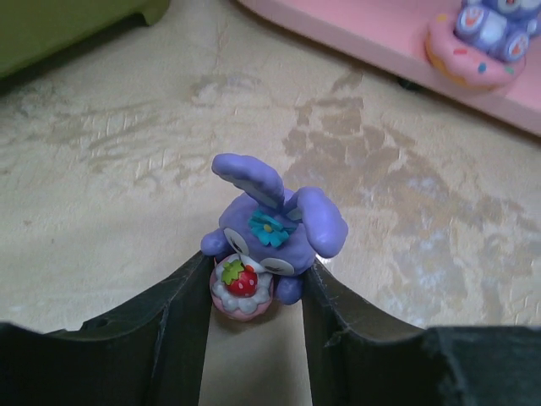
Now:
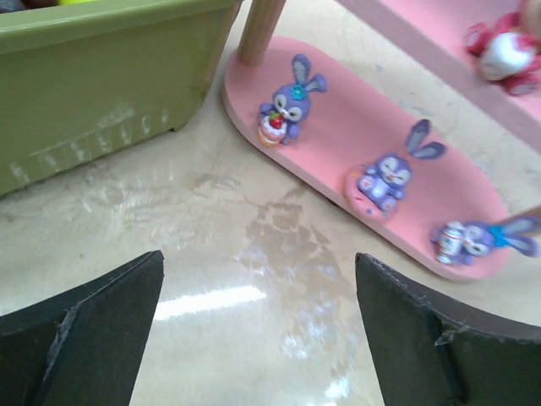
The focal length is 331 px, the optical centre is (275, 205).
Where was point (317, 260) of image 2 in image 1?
[404, 172]
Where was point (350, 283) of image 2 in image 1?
[463, 198]
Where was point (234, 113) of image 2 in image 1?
out of view
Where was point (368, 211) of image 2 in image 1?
[482, 67]
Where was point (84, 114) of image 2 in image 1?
out of view
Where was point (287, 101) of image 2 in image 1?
out of view
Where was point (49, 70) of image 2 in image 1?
out of view
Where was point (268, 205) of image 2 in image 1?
[310, 104]
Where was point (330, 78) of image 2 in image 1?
out of view
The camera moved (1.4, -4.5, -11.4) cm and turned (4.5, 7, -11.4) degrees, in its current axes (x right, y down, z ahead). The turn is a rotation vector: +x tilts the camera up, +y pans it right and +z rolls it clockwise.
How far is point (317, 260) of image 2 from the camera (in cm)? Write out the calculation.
Same point in image 1: (404, 172)
Lens distortion: small
With the camera's turn undone = (404, 172) rotated by (-4.5, -7, 11.4) degrees = (361, 220)
Shift in x = 361 − 317 = 44 px
Pixels from centre = 361 − 275 = 86 px
Depth = (focal length × move right − pixels from centre × move ahead) / shift = (331 × 1.4 − 86 × (-11.4)) / 44 = (463.4 − (-980.4)) / 44 = 1443.8 / 44 = 32.8 cm
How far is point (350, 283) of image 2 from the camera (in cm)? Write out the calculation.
Same point in image 1: (463, 198)
Lens distortion: small
With the camera's turn undone = (463, 198) rotated by (-4.5, -7, 11.4) degrees = (409, 255)
Shift in x = 409 − 350 = 59 px
Pixels from centre = 409 − 275 = 134 px
Depth = (focal length × move right − pixels from centre × move ahead) / shift = (331 × 1.4 − 134 × (-11.4)) / 59 = (463.4 − (-1527.6)) / 59 = 1991 / 59 = 33.7 cm
